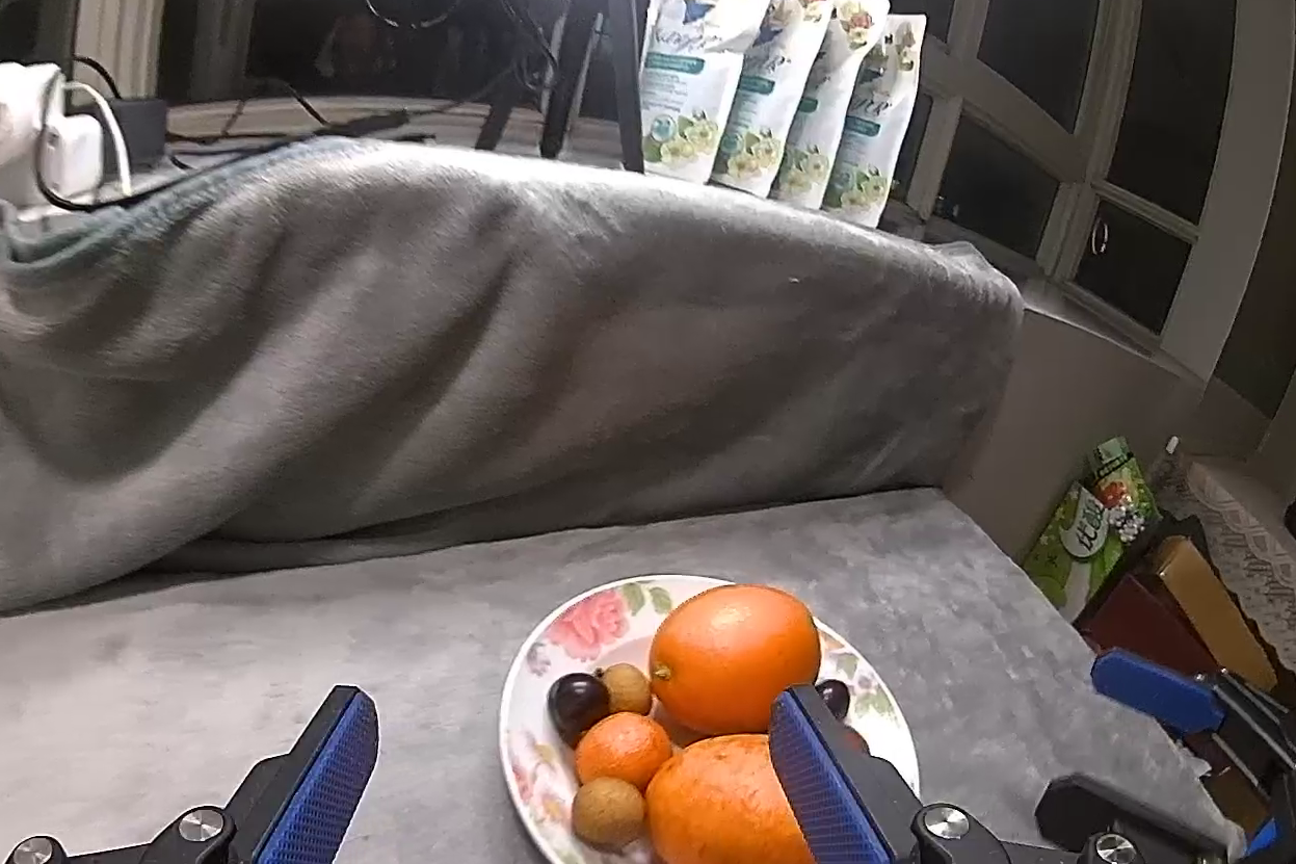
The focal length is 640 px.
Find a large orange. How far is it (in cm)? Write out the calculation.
Location: (733, 644)
Edge pixels: (674, 716), (792, 595)
Size in the image = sqrt((792 - 674)^2 + (716 - 595)^2) = 169 px
Real size ≈ 6.9 cm
Depth = focal length * real size / size in the image = 640 * 6.9 / 169 = 26.1 cm
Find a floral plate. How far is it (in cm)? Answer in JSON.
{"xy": [606, 625], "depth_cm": 28.9}
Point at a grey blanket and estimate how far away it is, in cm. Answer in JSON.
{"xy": [323, 352], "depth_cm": 25.3}
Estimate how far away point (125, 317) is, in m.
0.201
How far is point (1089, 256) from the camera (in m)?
1.378
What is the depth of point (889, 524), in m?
0.437
